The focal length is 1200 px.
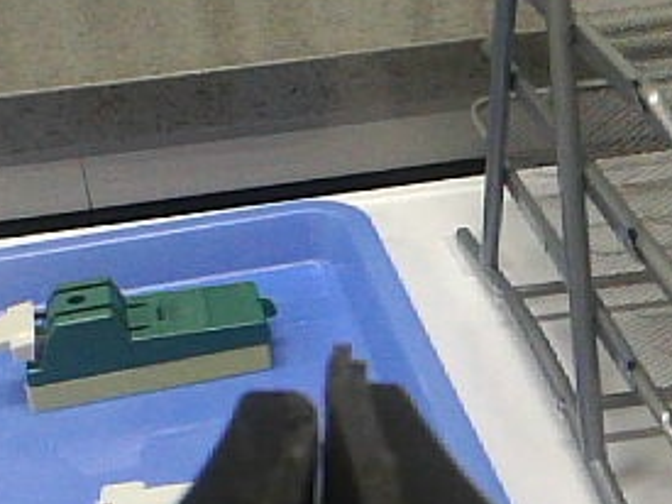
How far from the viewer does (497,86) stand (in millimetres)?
564

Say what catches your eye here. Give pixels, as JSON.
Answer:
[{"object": "rack", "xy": [582, 143]}]

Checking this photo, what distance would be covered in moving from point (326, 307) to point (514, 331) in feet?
0.322

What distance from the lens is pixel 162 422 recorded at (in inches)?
22.09

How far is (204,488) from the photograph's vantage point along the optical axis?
91mm

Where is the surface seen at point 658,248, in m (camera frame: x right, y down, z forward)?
(0.111, -0.001, 0.417)

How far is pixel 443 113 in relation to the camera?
2.389 ft

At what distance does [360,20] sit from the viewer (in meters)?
0.745

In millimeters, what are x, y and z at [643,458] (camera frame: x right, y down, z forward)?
(132, 88, 526)

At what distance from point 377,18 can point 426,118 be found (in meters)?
0.074

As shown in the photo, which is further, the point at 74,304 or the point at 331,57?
the point at 331,57

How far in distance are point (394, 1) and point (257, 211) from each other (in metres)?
0.188

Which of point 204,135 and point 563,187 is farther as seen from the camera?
point 204,135

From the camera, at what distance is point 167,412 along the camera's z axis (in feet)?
1.858

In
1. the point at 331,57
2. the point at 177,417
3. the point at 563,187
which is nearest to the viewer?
the point at 563,187

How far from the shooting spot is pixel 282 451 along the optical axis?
9.7 cm

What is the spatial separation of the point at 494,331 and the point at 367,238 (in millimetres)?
83

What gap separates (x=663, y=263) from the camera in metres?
0.409
